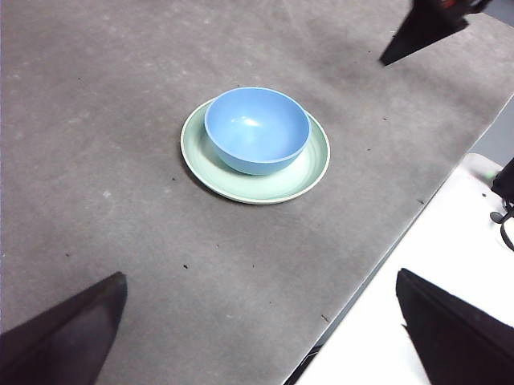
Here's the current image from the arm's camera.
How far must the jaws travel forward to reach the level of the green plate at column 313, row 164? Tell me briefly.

Still 376 mm.

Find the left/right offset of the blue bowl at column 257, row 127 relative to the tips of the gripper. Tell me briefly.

For the blue bowl at column 257, row 127: 9 mm left.

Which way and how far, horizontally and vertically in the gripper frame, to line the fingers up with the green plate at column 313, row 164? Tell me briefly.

Go 68 mm right and 67 mm down.

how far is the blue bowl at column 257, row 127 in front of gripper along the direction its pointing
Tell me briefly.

Around 418 mm to go.

